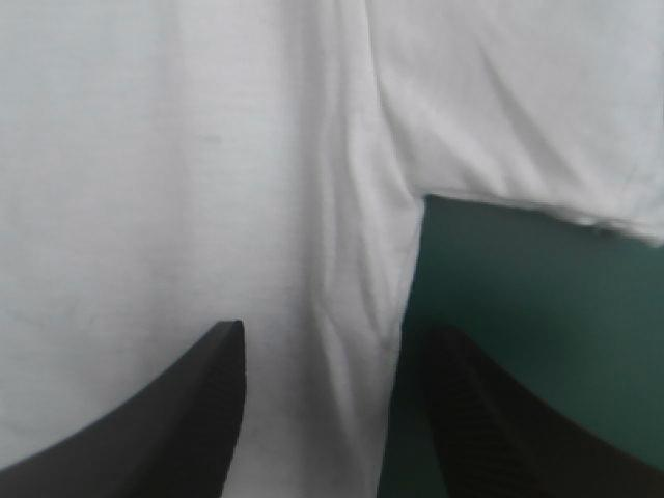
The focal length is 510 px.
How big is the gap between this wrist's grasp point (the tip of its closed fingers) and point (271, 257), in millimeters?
30

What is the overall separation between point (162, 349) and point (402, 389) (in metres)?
0.063

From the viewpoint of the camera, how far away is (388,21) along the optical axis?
0.123m

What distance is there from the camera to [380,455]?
0.436 ft

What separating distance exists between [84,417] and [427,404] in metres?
0.090

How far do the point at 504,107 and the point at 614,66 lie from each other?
1.03 inches

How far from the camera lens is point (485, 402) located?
8.5 cm

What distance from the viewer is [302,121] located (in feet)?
0.415

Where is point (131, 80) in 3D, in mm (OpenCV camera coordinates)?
(-50, -36, 129)

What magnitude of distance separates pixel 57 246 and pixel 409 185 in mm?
91

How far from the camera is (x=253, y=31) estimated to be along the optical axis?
0.125 meters

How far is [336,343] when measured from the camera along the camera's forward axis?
131 mm

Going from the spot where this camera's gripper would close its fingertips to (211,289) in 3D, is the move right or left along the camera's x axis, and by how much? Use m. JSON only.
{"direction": "left", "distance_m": 0.032}

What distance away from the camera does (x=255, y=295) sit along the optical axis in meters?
0.131

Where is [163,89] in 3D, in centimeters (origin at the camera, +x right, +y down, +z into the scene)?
(-4.2, -3.4, 12.8)

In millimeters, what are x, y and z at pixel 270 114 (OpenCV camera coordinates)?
(-15, -27, 127)

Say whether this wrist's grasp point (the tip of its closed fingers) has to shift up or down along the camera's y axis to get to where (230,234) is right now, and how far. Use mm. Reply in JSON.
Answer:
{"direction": "up", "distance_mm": 30}

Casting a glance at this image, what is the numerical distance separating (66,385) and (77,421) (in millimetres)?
10

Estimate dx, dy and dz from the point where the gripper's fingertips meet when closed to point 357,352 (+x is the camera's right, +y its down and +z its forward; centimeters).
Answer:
(0.5, 0.0, 0.9)

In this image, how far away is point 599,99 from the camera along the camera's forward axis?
12.1 centimetres

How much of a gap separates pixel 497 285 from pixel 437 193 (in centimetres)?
2.7

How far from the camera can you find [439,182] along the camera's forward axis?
0.413ft
